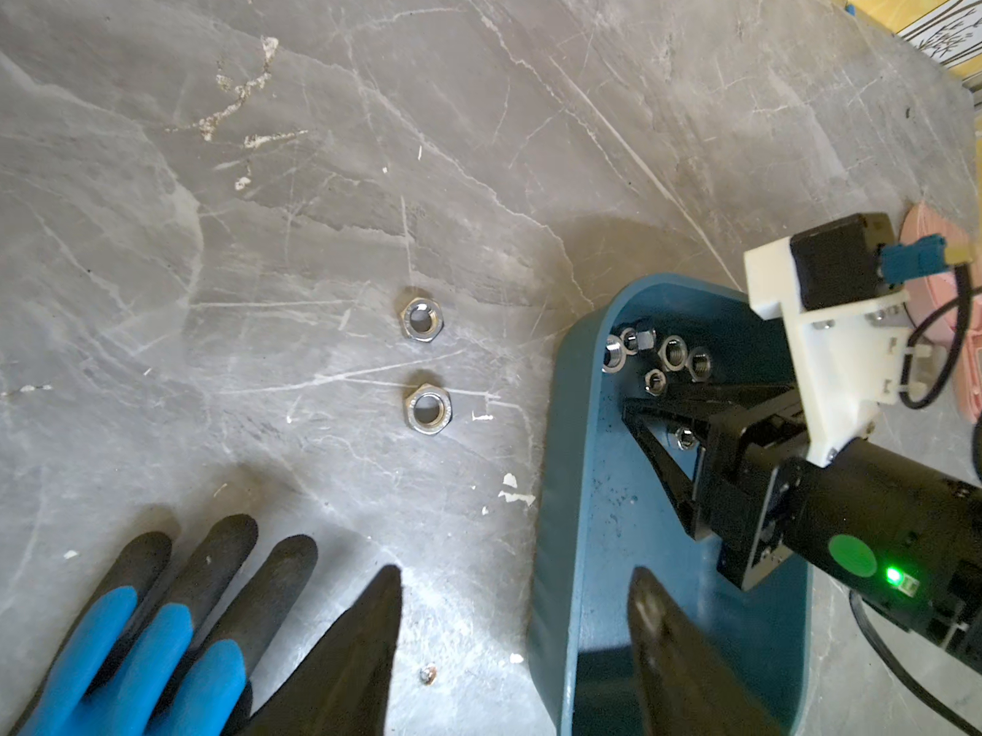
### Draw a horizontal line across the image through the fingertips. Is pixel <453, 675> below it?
Yes.

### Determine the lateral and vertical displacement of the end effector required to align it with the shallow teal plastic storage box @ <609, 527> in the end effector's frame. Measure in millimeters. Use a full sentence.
The in-plane displacement from the gripper axis to the shallow teal plastic storage box @ <609, 527> amounts to 66 mm to the right and 123 mm down.

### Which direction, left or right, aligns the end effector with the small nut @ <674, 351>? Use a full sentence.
To bring the tool in line with the small nut @ <674, 351>, nudge it right.

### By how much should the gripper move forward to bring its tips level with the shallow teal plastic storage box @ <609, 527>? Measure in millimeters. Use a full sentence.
Counting only the direction the gripper points, the shallow teal plastic storage box is ahead of the jaw tips by 127 mm.

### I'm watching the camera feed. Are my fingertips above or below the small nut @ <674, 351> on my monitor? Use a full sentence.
The fingertips appear below the small nut @ <674, 351> in the photo.

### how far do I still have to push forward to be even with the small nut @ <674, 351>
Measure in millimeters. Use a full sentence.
Looking down the gripper's axis, the fingertips are behind the small nut @ <674, 351> by 191 mm.

